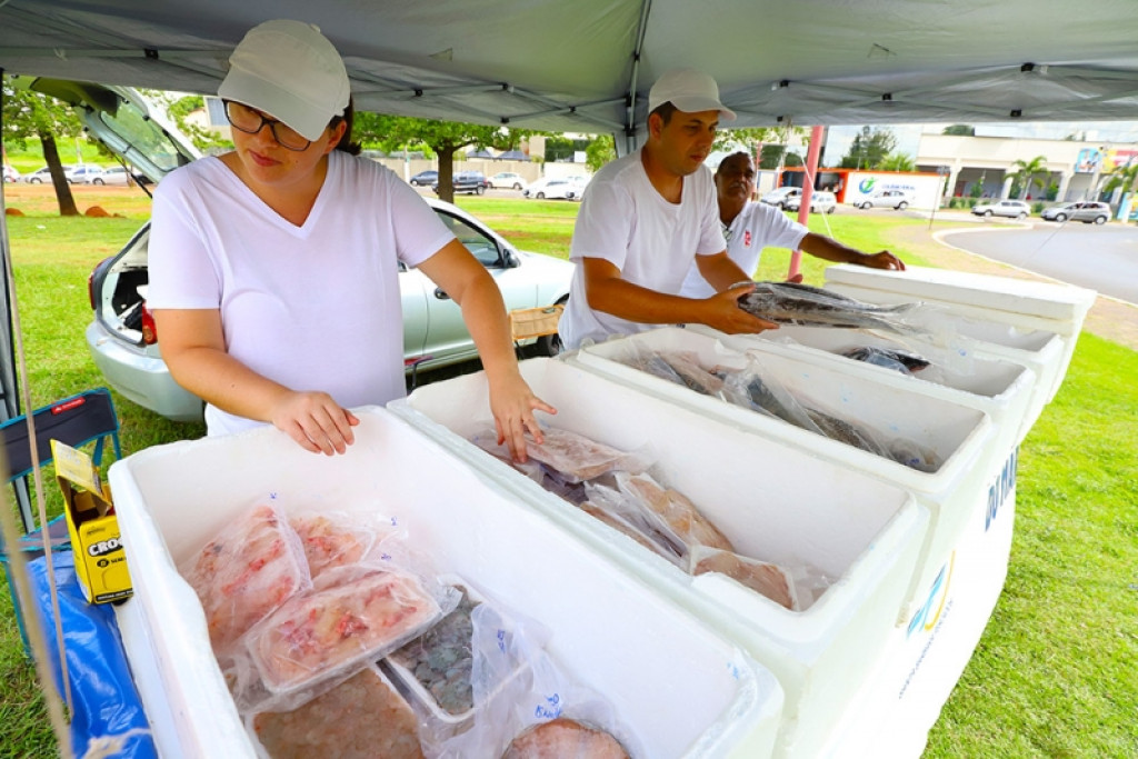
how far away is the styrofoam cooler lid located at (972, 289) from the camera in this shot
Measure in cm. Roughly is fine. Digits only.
182

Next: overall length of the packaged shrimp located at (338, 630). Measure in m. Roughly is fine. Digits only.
0.26

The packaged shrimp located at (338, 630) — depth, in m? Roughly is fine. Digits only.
0.74

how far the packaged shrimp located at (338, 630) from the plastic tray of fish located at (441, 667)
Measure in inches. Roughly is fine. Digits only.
5

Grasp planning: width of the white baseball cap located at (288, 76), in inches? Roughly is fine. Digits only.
7

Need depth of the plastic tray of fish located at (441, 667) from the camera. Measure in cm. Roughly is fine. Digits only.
74

